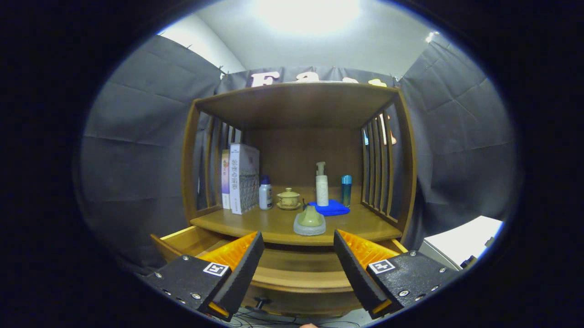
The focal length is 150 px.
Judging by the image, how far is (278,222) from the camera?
14.16 inches

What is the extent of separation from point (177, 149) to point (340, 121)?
37.90 inches

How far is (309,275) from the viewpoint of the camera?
24.5 centimetres

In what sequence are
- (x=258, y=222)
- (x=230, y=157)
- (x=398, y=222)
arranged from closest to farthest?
(x=398, y=222)
(x=258, y=222)
(x=230, y=157)

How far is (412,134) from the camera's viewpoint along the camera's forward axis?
0.229 m

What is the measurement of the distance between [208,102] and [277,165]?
355 mm

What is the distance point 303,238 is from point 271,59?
6.648ft

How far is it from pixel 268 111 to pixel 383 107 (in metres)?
0.341

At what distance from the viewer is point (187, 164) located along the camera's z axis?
321 mm

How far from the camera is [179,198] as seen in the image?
2.378ft

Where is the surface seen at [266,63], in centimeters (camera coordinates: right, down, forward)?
(-35.9, -151.8, 137.0)

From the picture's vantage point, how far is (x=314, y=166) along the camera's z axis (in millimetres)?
550

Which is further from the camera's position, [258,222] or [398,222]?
[258,222]

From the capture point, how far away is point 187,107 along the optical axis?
0.782 metres

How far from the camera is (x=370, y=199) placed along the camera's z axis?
0.466 m

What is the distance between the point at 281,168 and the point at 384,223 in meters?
0.411

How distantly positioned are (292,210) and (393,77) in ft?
5.602

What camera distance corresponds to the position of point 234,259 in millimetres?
88

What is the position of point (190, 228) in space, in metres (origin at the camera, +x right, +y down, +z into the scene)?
(-0.265, 0.170, 0.278)

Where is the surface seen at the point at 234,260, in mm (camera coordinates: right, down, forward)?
(-47, 79, 87)

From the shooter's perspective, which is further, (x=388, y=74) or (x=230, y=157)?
(x=388, y=74)

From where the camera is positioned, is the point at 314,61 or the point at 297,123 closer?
the point at 297,123

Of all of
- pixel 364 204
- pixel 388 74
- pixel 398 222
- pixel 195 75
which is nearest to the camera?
pixel 398 222
